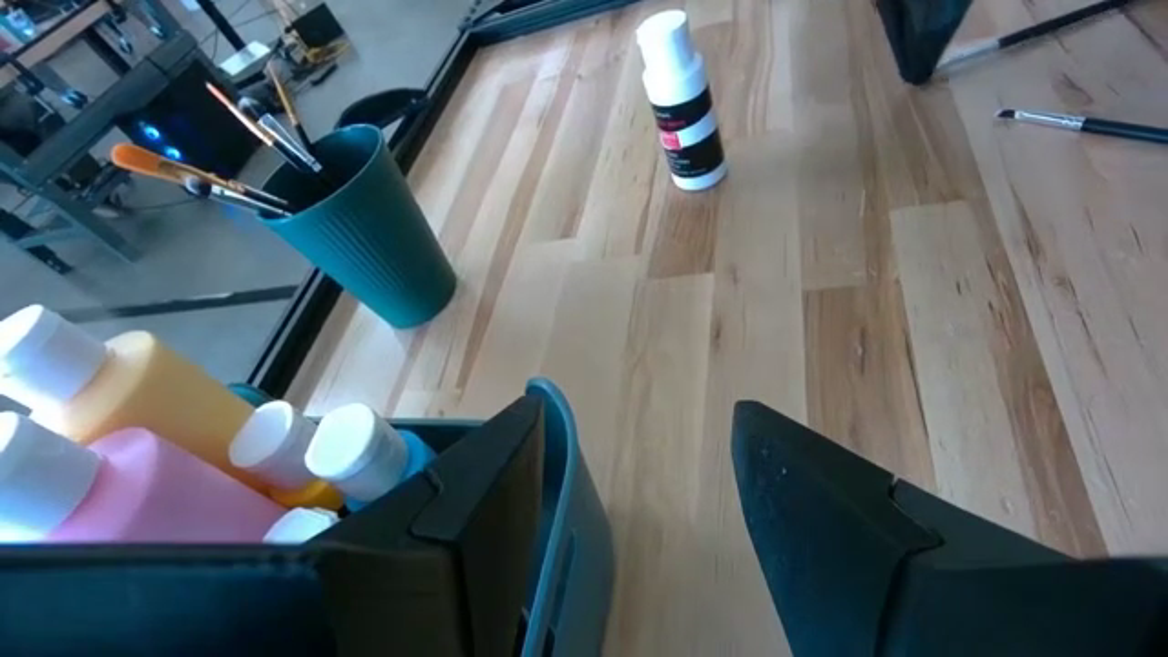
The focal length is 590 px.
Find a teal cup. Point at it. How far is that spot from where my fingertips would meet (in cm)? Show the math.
Where the fingertips would meet: pixel (642, 436), depth ≈ 11.0 cm
Teal cup: pixel (358, 230), depth ≈ 31.4 cm
Forward = object depth − fingertip depth = 31.4 − 11.0 = 20.4 cm
Right of the fingertips ≈ -13.2 cm
Down from the fingertips ≈ -7.3 cm
Straight-line distance = √(forward² + right² + down²) = √(20.4² + (-13.2)² + (-7.3)²) = 25.4 cm
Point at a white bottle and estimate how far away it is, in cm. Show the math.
Position in the image: (676, 64)
Edge pixels: (652, 106), (709, 94)
Apparent span = √((709 − 652)² + (106 − 94)²) = 58 px
Physical span ≈ 3.2 cm
Depth = focal length × physical span ÷ apparent span = 590 × 3.2 ÷ 58 = 32.6 cm
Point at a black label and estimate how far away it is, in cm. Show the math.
Position in the image: (696, 161)
Edge pixels: (670, 169), (722, 147)
Apparent span = √((722 − 670)² + (169 − 147)²) = 56 px
Physical span ≈ 3.3 cm
Depth = focal length × physical span ÷ apparent span = 590 × 3.3 ÷ 56 = 34.8 cm
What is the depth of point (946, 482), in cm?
21.4
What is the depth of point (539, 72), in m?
0.55
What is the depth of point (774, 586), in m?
0.09
